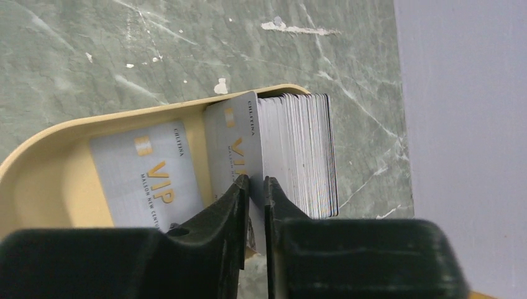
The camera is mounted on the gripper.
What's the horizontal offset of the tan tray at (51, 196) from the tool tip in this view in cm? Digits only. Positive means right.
-10.6
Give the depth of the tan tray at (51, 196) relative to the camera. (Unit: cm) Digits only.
13.8
